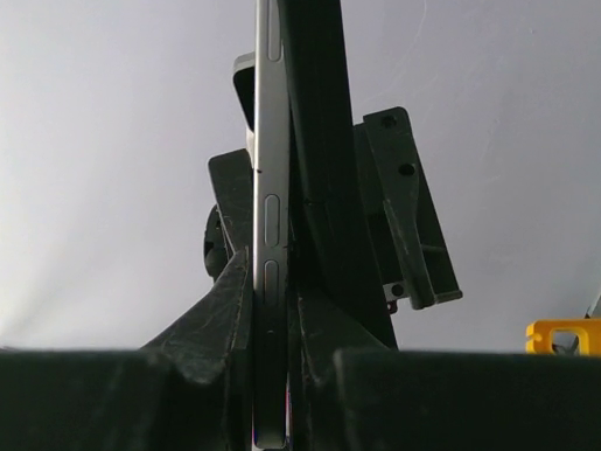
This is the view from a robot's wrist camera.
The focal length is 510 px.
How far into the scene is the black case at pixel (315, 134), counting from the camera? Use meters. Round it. 0.10 meters
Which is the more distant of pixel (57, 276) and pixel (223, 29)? pixel (57, 276)
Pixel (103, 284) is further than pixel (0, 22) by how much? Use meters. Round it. 0.14 meters
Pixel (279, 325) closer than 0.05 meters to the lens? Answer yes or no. no
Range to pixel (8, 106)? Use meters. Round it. 0.74 meters
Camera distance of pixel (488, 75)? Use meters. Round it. 0.65 meters
